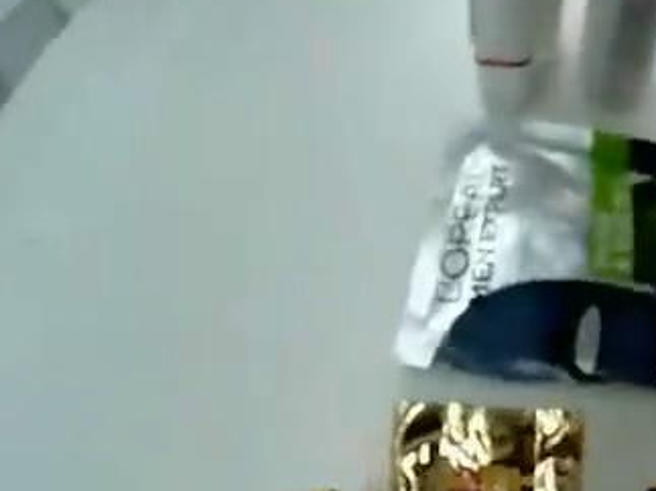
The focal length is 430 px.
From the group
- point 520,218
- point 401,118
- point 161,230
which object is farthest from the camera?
point 161,230

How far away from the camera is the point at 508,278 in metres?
0.143

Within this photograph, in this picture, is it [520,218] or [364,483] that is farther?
[520,218]

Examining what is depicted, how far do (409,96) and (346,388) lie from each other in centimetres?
14.4

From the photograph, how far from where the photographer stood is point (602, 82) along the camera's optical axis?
0.158m

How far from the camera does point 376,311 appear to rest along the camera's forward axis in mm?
158

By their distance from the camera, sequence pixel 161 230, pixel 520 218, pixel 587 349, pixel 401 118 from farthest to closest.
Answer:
1. pixel 161 230
2. pixel 401 118
3. pixel 520 218
4. pixel 587 349

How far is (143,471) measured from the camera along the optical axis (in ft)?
0.540

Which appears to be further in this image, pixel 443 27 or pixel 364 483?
pixel 443 27

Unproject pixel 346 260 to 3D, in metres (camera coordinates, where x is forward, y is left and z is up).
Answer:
(0.173, -0.007, -0.006)

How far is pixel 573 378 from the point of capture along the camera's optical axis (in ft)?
0.391

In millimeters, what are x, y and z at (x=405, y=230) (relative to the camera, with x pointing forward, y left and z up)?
(170, -31, 6)

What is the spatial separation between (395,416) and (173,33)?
397mm

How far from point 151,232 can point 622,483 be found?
9.69 inches

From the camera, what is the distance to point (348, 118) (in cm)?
21.4

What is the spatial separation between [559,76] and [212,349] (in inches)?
8.27

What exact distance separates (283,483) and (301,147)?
15.2 centimetres

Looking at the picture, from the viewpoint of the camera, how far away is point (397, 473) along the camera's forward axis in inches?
5.04

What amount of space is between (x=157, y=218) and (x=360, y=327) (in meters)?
0.141

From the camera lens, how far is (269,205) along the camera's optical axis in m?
0.203

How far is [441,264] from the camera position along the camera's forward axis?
0.510ft

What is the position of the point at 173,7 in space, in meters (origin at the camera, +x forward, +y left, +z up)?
(0.421, 0.201, 0.269)

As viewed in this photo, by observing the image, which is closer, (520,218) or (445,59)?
(520,218)
